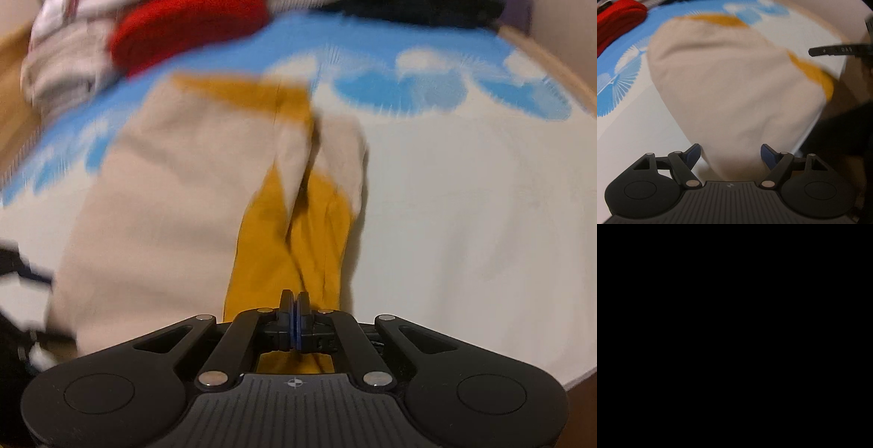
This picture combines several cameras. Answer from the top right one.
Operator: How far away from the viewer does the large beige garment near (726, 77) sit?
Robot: 18.8 cm.
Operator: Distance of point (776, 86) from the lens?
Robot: 19.3 cm.
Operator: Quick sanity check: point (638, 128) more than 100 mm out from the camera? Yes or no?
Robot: Yes.
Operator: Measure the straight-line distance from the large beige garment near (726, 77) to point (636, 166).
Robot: 16.4 cm.
